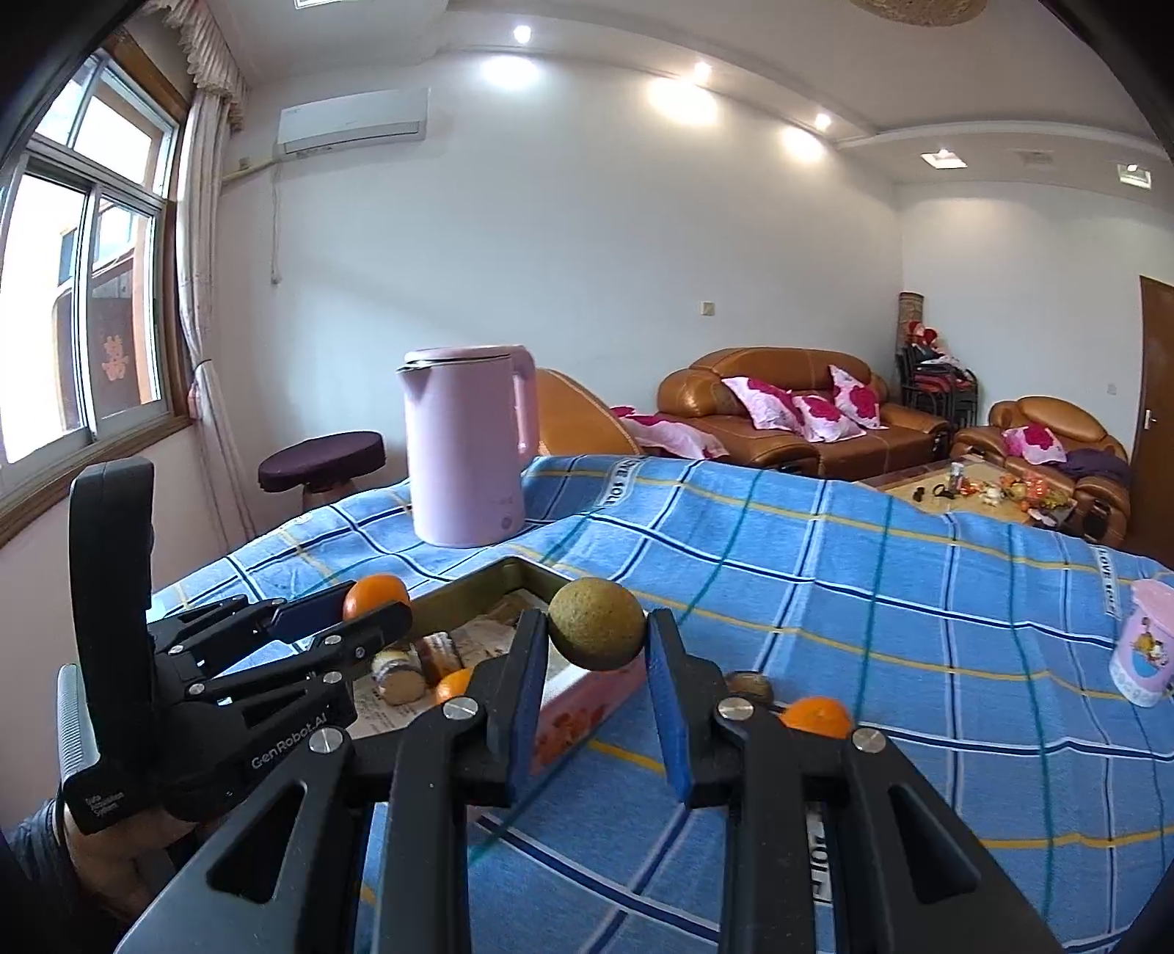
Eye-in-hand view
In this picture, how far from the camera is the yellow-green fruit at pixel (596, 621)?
11.2cm.
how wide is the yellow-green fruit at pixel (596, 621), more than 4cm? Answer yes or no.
No.
